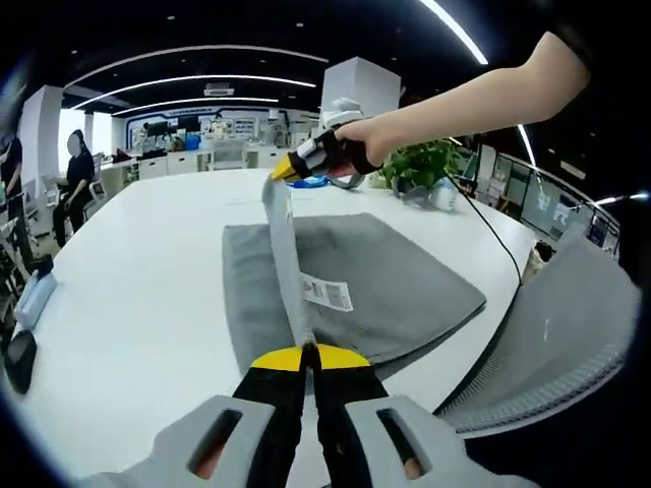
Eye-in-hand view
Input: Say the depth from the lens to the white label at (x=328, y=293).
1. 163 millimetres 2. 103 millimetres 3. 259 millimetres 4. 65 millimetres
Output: 3. 259 millimetres
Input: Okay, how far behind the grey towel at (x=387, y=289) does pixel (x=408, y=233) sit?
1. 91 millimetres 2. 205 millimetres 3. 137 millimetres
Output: 2. 205 millimetres
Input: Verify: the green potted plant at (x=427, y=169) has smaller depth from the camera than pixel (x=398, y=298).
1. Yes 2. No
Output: 2. No
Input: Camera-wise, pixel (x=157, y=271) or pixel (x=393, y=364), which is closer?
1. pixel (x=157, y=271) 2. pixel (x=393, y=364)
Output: 2. pixel (x=393, y=364)
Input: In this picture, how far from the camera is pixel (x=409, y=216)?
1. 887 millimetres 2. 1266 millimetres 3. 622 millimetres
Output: 3. 622 millimetres
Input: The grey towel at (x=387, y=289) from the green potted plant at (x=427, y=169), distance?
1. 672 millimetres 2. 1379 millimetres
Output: 1. 672 millimetres
